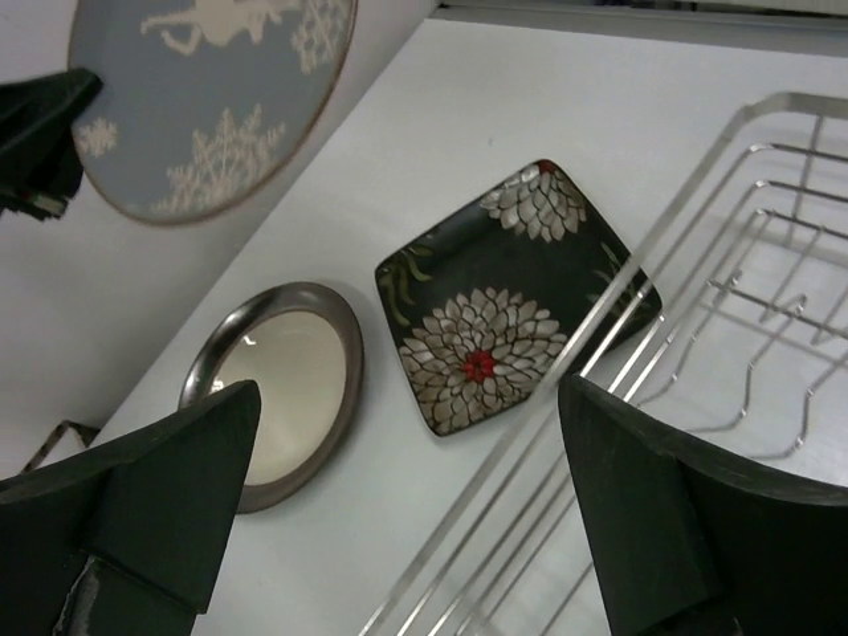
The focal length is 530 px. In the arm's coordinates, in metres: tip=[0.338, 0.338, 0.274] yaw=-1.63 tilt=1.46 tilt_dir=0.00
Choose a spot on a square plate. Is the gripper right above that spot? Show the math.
Square plate: pixel (486, 294)
Going straight down, the gripper lands at: (591, 537)
Gap right in the image ~ -0.051 m
Gap up in the image ~ 0.194 m
Image right, in the arm's axes = (cos(yaw), sin(yaw)) = (cos(-1.63), sin(-1.63)) = (-0.059, -0.998)
Image up, in the arm's axes = (-sin(yaw), cos(yaw)) = (0.998, -0.059)
Move = gap right * image right + gap up * image up = -0.051 * (-0.059, -0.998) + 0.194 * (0.998, -0.059) = (0.197, 0.039) m
Target = tip + move = (0.338, 0.338) + (0.197, 0.039) = (0.535, 0.377) m
Distance to move = sqrt(0.197**2 + 0.039**2) = 0.201 m
Lined up (within 0.02 m)? 0.201 >= 0.02, so no
